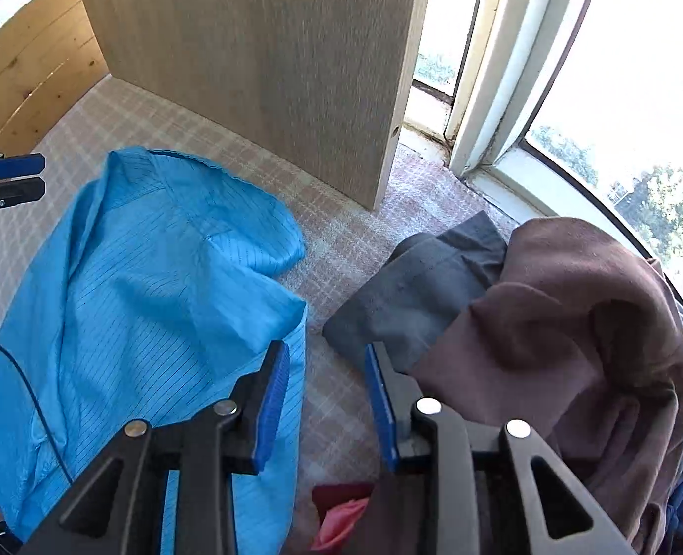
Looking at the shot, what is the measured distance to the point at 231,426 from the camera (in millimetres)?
70

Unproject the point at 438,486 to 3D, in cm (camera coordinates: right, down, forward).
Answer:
(2.0, 4.2, 4.9)

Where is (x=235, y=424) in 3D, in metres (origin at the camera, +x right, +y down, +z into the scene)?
(-0.028, 0.040, 0.072)

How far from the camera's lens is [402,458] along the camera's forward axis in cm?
6.4

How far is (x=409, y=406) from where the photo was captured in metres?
0.079

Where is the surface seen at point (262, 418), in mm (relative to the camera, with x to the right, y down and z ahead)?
(-21, 39, 76)

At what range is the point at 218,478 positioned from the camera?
0.169ft

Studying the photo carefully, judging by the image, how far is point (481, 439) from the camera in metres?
0.068

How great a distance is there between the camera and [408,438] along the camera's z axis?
0.226 ft

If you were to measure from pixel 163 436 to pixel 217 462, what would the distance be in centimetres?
2.2

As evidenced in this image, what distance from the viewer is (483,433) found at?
70mm

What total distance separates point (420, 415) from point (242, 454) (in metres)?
0.047

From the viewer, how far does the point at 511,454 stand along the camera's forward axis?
0.184 feet

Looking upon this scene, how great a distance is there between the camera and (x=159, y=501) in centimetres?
5.1

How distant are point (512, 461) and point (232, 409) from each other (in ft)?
0.243

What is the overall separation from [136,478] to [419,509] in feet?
0.207

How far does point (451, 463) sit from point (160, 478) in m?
0.072

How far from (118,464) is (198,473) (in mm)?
24
